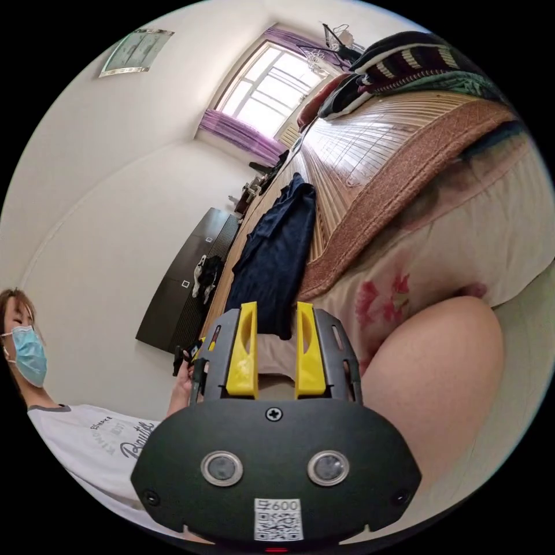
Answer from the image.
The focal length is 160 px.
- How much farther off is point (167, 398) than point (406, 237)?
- 1176 millimetres
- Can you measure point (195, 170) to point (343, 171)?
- 4210 millimetres
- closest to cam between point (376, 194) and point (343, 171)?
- point (376, 194)
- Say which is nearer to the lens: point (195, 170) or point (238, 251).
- point (238, 251)
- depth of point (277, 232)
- 537 millimetres
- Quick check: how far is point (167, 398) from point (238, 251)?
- 1773 millimetres
